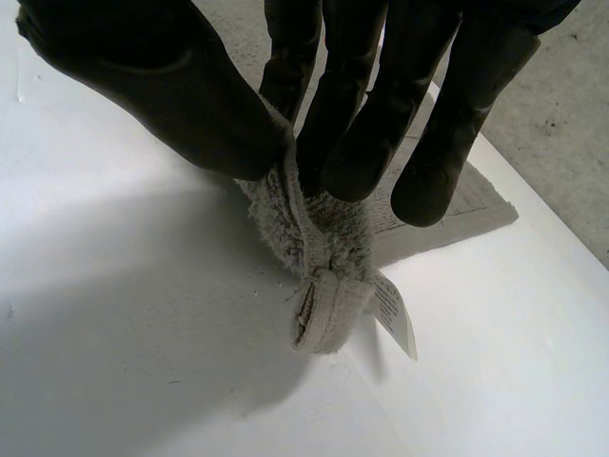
<question>Give the 3D distance separating the point at (x=571, y=264) and the point at (x=29, y=137). [inches] Round it.</question>
<answer>20 inches</answer>
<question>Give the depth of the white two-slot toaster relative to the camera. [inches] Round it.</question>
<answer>not found</answer>
<question>Where in the image do you see a small label, and how far from the camera (in inches)?</question>
<answer>(x=395, y=314), 7 inches</answer>
<question>Is the point at (x=423, y=323) in front of the point at (x=165, y=290), as seen from the camera? Return a boolean.</question>
<answer>false</answer>
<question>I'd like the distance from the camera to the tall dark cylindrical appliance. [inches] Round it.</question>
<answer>not in the image</answer>
